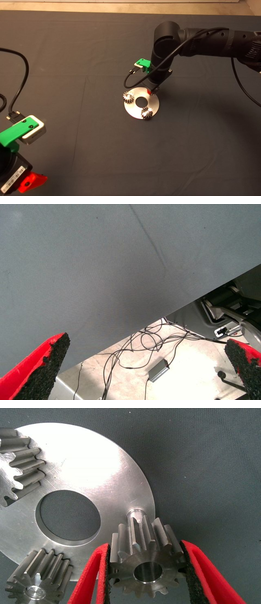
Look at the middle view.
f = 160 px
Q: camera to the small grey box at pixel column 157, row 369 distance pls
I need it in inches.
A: Roughly 55.5 in.
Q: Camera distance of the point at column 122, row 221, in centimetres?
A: It's roughly 20.6 cm from the lens.
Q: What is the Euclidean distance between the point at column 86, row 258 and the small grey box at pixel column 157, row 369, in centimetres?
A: They're about 138.7 cm apart.
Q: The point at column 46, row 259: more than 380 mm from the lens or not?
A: No
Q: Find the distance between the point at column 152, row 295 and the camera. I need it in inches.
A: Roughly 9.7 in from the viewpoint.
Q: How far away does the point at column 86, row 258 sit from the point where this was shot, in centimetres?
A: 22.2 cm from the camera.
